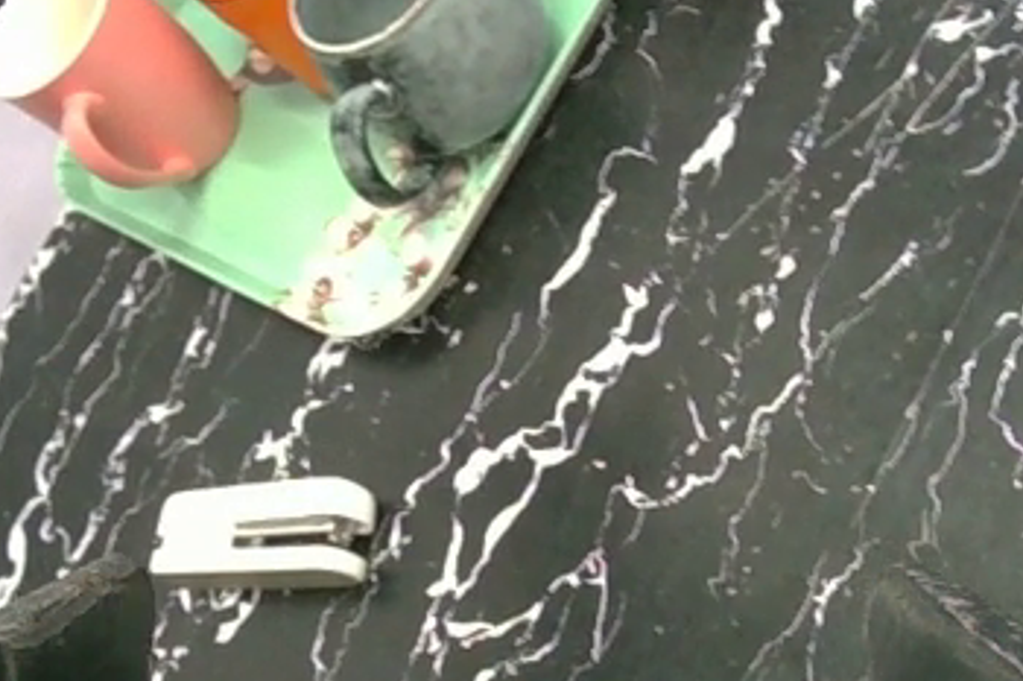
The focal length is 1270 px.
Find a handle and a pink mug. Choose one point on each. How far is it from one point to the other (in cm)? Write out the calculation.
Handle: pixel (363, 106), depth ~ 49.9 cm
Pink mug: pixel (97, 62), depth ~ 57.1 cm
Offset across the image ~ 13.8 cm
Depth offset = 57.1 - 49.9 = 7.2 cm
Straight-line distance = sqrt(offset across the image**2 + depth offset**2) = sqrt(13.8**2 + 7.2**2) = 15.6 cm
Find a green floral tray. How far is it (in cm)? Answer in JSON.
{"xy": [270, 229], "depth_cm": 61.8}
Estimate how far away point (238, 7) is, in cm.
56.1
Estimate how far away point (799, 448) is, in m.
0.447
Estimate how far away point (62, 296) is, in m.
0.692
